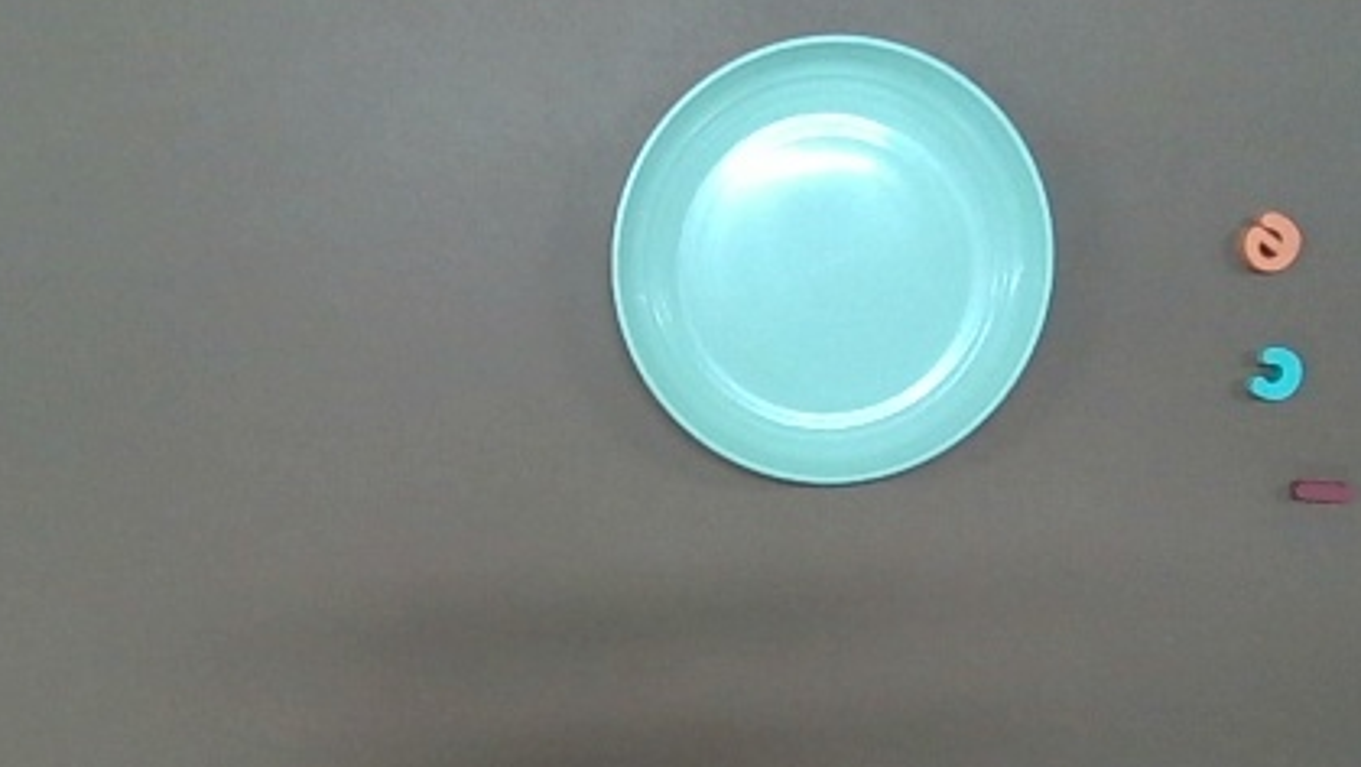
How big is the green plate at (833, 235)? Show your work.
True span ≈ 19.7 cm
Opposite edges: (831, 37), (831, 482)
Apparent span = 482 - 37 = 445 px
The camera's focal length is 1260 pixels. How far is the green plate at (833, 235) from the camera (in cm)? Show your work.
Distance = focal length * true span / apparent span = 1260 * 19.7 / 445 = 55.8 cm
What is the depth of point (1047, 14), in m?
0.566
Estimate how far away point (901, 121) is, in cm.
56.6
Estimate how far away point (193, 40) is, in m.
0.571
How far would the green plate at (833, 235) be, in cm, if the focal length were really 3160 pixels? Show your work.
Distance = focal length * true span / apparent span = 3160 * 19.7 / 445 = 139.9 cm
